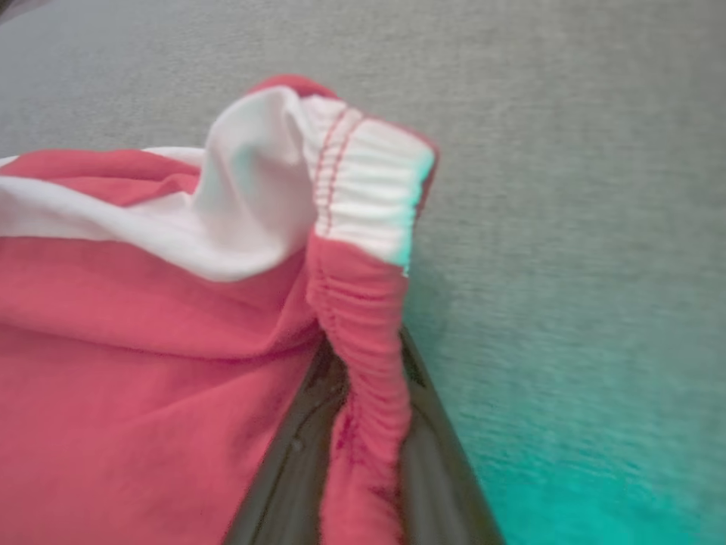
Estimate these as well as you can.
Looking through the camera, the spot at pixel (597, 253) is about 3.7 inches away.
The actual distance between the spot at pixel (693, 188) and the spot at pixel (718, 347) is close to 1.6 inches.
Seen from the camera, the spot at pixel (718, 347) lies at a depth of 3.1 inches.
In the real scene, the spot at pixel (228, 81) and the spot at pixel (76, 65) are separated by 5.5 inches, point to point.
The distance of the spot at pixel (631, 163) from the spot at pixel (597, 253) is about 1.1 inches.
